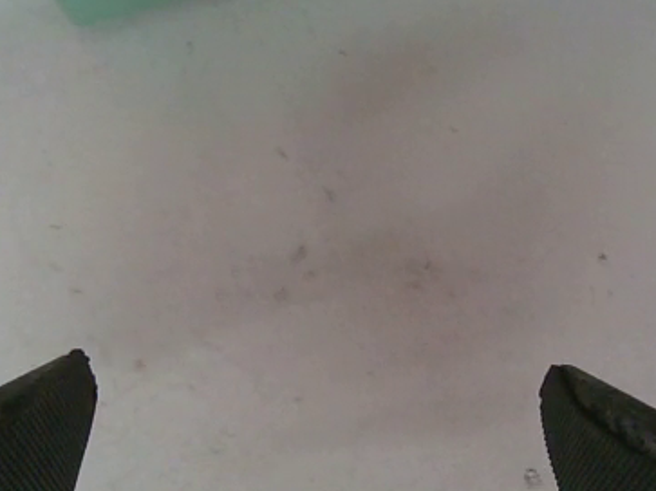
Tell me the distance from the viewpoint to the point at column 26, row 277.
9.3 inches
From the viewpoint of this shot, is the point at column 49, row 481 under 5.7 inches away? (Y/N)
Y
How much distance separates the camera from the point at column 257, row 385?
8.8 inches
What is the distance between the camera and the point at column 149, row 407?
8.8 inches
What depth would a depth sensor at the camera report for the point at column 497, row 194?
9.2 inches
